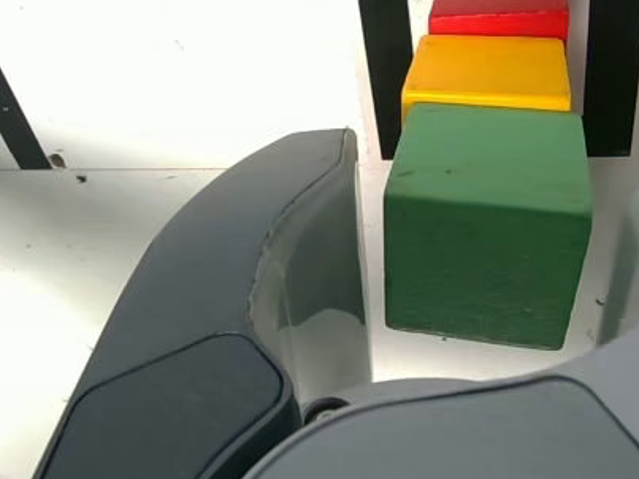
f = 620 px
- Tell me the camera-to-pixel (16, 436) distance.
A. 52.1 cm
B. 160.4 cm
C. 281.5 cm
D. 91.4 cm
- A
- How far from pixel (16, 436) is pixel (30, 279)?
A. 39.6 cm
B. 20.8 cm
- B
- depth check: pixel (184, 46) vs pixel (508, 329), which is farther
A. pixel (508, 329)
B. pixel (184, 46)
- B
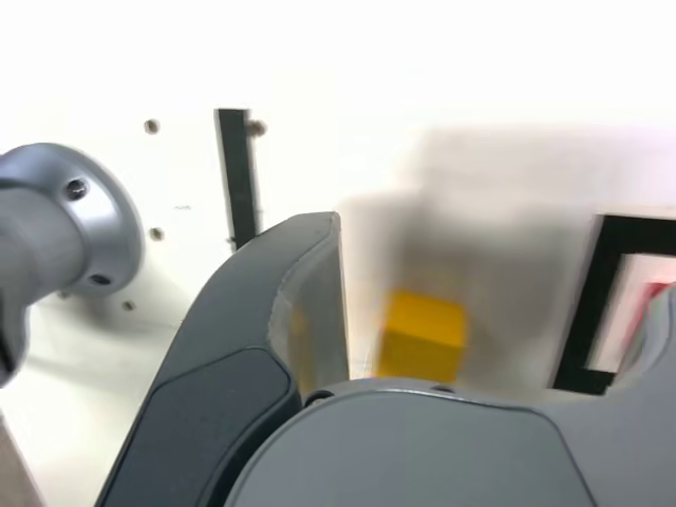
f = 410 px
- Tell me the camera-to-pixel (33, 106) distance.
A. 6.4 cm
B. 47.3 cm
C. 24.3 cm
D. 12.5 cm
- C
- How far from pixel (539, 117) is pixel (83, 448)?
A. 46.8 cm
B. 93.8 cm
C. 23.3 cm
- A
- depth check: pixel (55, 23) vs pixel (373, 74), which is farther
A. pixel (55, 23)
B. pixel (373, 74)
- A
